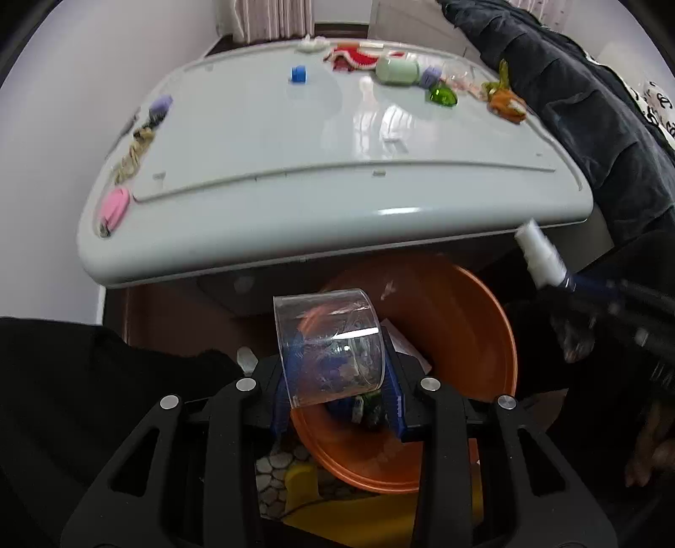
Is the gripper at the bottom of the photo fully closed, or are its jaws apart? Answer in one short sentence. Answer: The gripper's jaws are apart, with a clear plastic object between them.
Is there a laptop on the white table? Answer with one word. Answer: No
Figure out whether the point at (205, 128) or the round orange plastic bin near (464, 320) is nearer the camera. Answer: point at (205, 128)
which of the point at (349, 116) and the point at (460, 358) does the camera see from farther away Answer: point at (460, 358)
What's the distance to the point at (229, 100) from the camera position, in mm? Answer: 246
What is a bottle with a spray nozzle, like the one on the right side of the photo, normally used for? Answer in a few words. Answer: Spraying liquid
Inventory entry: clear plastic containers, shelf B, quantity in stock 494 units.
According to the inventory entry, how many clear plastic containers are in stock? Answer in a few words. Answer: 494 units
